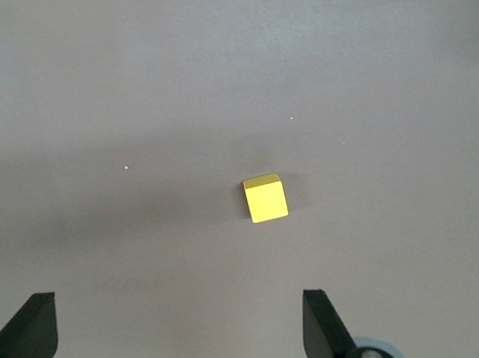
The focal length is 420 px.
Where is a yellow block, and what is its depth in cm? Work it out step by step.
Position in the image: (263, 190)
Edges: (248, 202), (283, 193)
Size in the image = √((283 - 248)² + (202 - 193)²) = 36 px
Physical size ≈ 4.7 cm
Depth = focal length × physical size / size in the image = 420 × 4.7 / 36 = 54.8 cm
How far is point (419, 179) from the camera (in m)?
0.594
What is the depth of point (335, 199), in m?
0.603
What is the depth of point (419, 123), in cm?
58.0
